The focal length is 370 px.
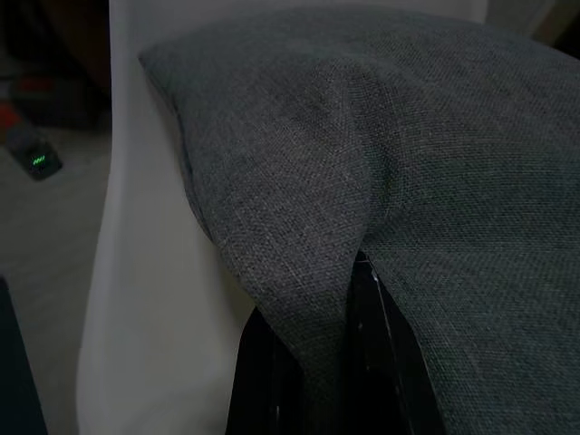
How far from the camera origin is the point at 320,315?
0.245 ft

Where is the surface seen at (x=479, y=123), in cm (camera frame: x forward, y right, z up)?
(11.6, 5.8, 2.9)

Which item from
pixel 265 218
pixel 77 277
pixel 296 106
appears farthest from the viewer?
pixel 77 277

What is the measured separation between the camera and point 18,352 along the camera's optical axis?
721 millimetres

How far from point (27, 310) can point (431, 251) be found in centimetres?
94.5

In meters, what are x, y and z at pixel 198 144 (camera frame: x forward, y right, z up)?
(0.129, -0.033, 0.025)

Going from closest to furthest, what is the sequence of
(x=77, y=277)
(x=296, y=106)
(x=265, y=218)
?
(x=265, y=218), (x=296, y=106), (x=77, y=277)

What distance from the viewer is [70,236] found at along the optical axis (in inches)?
33.99

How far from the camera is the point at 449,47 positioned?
5.61 inches

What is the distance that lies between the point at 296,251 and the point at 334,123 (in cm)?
4.3

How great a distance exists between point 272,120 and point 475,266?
0.072m

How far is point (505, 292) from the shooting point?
101mm

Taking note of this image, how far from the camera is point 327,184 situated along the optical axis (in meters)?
0.092

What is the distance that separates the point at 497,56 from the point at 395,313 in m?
0.119

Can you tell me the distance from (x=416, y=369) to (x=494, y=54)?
0.424 ft

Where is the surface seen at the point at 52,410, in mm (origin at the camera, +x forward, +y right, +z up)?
(692, -449, -359)

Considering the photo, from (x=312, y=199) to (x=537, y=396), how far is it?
2.65 inches

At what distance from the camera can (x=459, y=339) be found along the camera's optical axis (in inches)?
3.57

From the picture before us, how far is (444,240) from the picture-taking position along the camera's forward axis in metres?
0.110

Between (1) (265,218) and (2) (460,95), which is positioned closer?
(1) (265,218)

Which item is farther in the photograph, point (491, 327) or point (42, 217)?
point (42, 217)

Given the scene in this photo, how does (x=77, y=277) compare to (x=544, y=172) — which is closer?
(x=544, y=172)

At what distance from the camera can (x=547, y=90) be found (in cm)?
13.4
